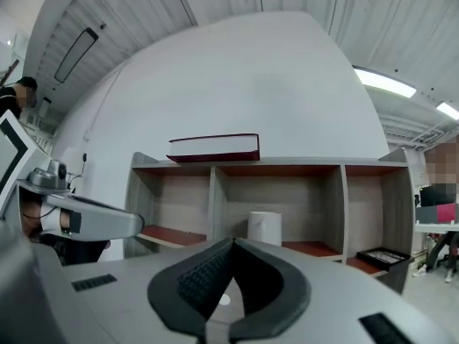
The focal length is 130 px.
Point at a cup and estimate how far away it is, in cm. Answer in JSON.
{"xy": [264, 228], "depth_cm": 27.7}
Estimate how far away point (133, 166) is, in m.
0.382
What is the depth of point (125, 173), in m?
0.561
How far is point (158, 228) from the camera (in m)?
0.422
